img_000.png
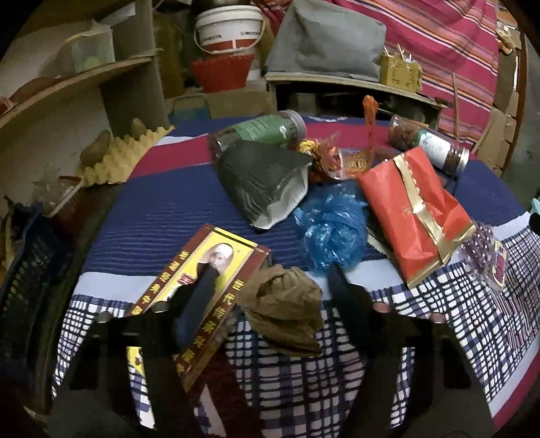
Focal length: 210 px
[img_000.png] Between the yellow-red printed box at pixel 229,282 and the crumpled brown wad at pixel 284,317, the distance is four centimetres.
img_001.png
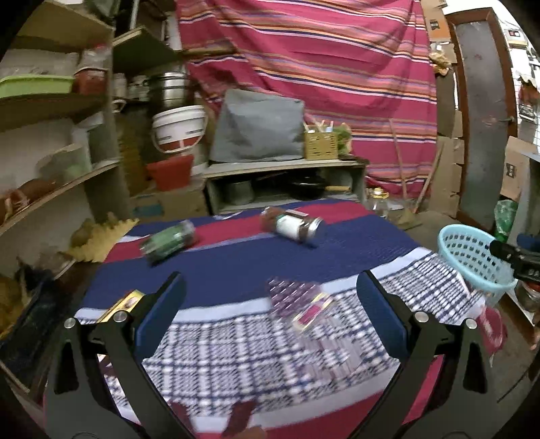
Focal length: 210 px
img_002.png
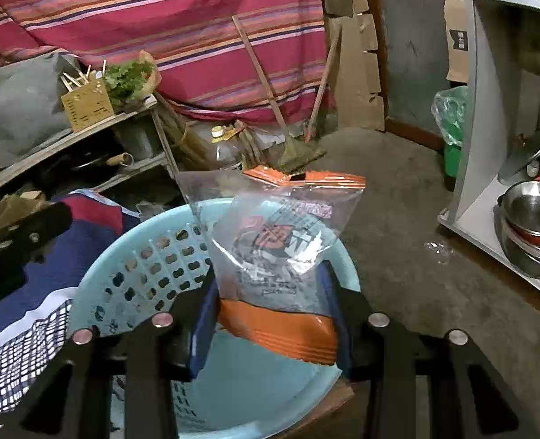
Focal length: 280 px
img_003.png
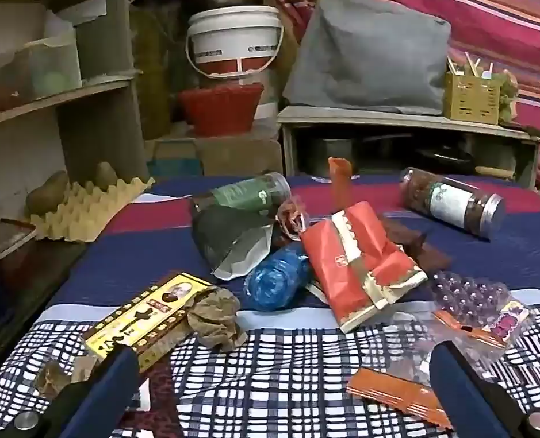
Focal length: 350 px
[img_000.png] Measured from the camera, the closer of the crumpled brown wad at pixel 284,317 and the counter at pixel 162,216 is the crumpled brown wad.
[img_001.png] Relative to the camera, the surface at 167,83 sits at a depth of eighty-one centimetres.
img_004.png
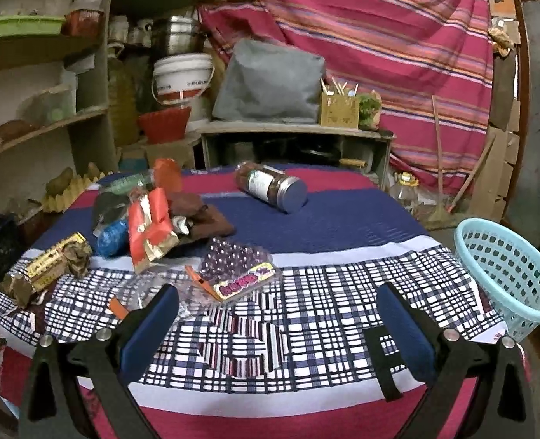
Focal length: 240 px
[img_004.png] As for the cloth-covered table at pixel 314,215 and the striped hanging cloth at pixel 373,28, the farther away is the striped hanging cloth.
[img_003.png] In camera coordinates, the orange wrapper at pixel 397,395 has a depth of nineteen centimetres.
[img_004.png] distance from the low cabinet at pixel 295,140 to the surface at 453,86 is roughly one hundred thirteen centimetres
